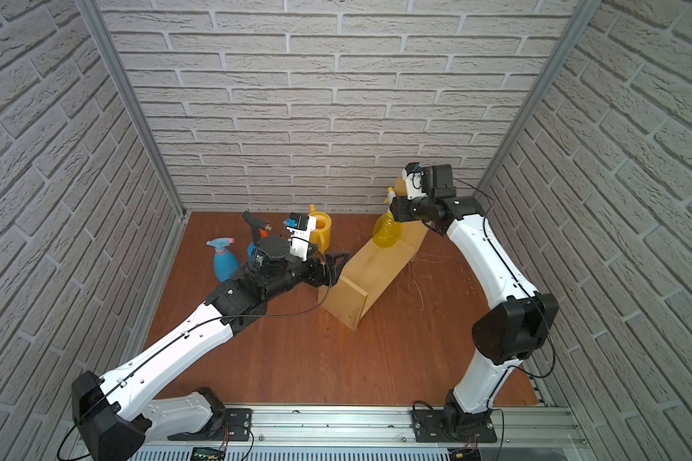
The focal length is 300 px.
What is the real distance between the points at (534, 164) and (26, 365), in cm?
135.8
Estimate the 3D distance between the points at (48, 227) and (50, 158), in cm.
14.4
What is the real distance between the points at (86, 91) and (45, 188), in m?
0.283
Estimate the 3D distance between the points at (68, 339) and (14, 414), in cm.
16.1
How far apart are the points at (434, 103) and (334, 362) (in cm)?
83.1
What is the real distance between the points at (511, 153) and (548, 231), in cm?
31.2
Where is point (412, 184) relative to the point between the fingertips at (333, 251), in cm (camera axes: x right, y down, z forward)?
19.9, -16.1, 5.4
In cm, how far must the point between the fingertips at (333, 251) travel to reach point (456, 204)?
27.0
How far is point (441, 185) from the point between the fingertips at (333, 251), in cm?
27.3
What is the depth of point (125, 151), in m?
0.900
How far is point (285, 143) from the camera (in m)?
1.028
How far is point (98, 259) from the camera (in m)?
0.783
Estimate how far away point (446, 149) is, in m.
1.046
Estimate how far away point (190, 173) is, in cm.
112.2
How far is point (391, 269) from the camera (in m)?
0.978
